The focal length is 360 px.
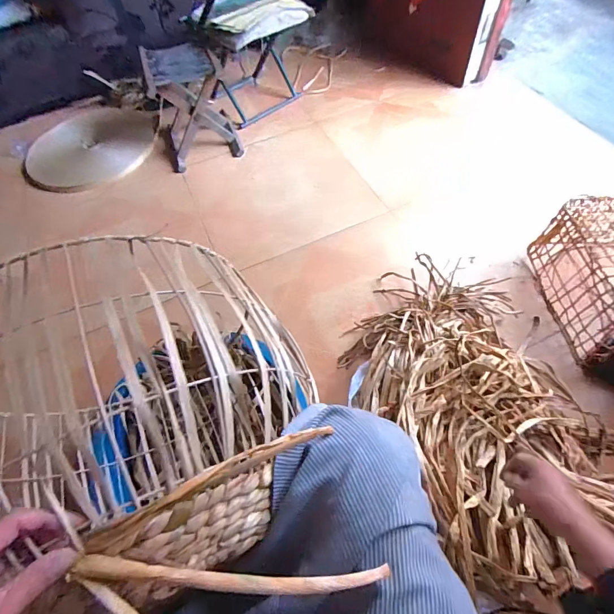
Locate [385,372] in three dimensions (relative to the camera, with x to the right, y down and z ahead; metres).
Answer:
(0.169, 0.141, 0.785)

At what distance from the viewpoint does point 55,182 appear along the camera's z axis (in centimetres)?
135.4

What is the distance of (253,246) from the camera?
123.8 centimetres

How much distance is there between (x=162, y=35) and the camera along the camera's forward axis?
156.5 centimetres

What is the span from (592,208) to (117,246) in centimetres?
109.6

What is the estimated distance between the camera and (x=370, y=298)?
1051 mm

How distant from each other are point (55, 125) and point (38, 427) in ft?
5.402

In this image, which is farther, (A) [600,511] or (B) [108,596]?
(A) [600,511]

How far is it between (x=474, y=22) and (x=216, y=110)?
103.7 cm

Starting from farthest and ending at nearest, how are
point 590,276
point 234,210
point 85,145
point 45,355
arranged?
point 85,145 → point 234,210 → point 590,276 → point 45,355

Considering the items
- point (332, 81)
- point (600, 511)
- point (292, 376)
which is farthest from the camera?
point (332, 81)

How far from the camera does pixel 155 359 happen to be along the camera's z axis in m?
0.365

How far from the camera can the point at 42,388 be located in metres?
0.337

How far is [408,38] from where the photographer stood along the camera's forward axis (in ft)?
4.897

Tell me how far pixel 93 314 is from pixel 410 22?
169.1 cm

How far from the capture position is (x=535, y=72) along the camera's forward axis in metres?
1.575

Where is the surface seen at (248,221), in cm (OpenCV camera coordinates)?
(-20.9, -30.6, 129.7)

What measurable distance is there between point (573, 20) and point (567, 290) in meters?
1.708

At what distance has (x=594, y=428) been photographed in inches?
31.43

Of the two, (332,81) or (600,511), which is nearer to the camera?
(600,511)

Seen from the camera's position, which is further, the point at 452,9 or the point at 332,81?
the point at 332,81

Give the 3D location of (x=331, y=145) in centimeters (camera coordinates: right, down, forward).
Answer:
(10.0, -65.6, 147.3)

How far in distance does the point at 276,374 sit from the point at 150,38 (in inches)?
67.87
